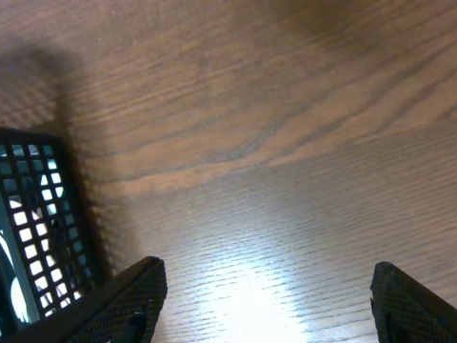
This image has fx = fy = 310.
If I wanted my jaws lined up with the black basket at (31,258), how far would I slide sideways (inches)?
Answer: Left: 6in
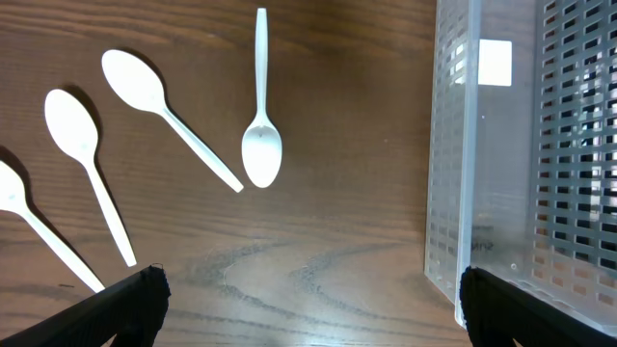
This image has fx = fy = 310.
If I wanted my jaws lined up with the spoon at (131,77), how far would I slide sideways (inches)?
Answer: Left: 6in
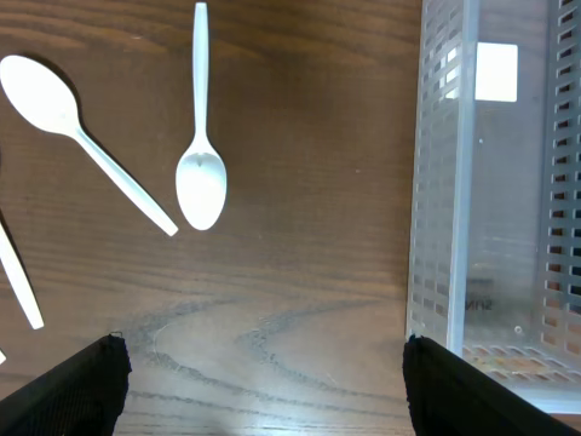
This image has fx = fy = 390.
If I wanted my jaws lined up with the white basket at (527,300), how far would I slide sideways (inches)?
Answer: Right: 8in
